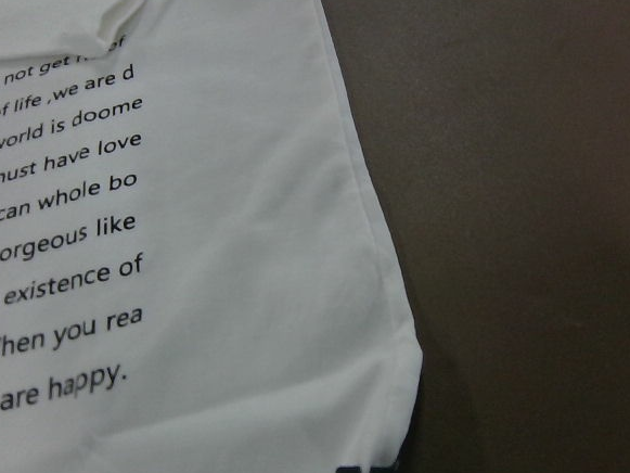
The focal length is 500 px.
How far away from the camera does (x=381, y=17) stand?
0.248 m

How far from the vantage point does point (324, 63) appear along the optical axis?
24.2 cm

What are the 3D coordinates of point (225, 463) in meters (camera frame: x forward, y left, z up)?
(0.178, 0.032, -0.080)

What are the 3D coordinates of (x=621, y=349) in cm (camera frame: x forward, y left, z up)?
(16.9, -10.4, -3.8)

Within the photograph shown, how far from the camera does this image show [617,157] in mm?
195

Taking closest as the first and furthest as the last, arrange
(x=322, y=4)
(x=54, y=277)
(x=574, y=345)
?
(x=574, y=345) → (x=54, y=277) → (x=322, y=4)

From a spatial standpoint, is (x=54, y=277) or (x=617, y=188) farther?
(x=54, y=277)

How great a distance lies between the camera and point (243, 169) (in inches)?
8.93

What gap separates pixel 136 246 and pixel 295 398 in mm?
99

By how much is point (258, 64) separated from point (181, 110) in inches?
1.75

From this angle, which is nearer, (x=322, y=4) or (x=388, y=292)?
(x=388, y=292)

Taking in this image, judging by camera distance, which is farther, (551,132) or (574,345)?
(551,132)

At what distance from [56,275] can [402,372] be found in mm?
157

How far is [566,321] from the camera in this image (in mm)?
176

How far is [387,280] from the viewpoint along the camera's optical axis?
19.2 cm

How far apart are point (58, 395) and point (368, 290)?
0.427ft

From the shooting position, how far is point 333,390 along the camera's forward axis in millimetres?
180

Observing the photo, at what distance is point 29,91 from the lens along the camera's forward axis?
277 mm

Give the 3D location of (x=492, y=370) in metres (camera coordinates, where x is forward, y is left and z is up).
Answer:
(0.175, -0.062, -0.047)

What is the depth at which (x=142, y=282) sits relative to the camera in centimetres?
21.5

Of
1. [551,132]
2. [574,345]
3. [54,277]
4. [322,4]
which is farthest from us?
[322,4]

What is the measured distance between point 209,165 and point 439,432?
0.148 metres

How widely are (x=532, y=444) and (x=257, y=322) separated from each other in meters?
0.105
